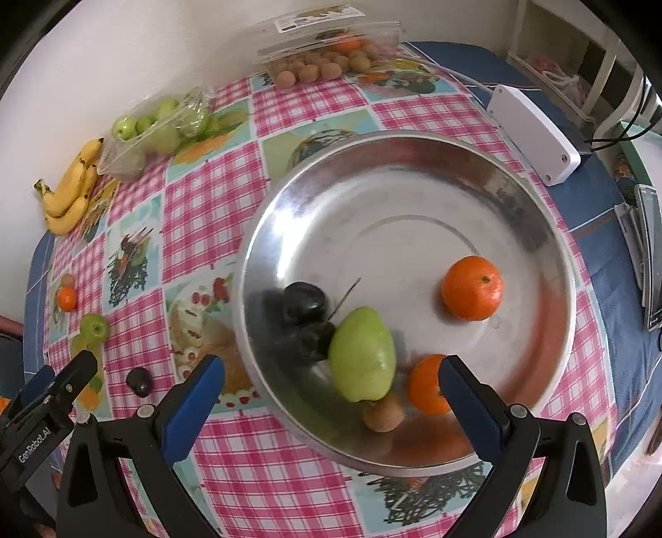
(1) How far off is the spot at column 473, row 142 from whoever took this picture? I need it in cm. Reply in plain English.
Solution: The range from the camera to the spot at column 473, row 142 is 18.9 centimetres.
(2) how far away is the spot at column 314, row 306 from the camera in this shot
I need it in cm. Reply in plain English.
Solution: From where the picture was taken, the spot at column 314, row 306 is about 15.5 centimetres away.
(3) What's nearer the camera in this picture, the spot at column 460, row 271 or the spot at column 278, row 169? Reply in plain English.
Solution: Looking at the spot at column 460, row 271 and the spot at column 278, row 169, what sits nearer the lens is the spot at column 460, row 271.
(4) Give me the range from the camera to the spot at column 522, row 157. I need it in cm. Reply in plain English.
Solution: In this image, the depth of the spot at column 522, row 157 is roughly 17.8 centimetres.
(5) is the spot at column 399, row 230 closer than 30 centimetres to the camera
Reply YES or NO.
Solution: YES
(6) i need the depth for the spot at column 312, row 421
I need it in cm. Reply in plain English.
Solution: From the viewpoint of this photo, the spot at column 312, row 421 is 13.1 centimetres away.
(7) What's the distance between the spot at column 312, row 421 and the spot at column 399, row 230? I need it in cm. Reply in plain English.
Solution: Taking depth into account, the spot at column 312, row 421 and the spot at column 399, row 230 are 14.1 centimetres apart.
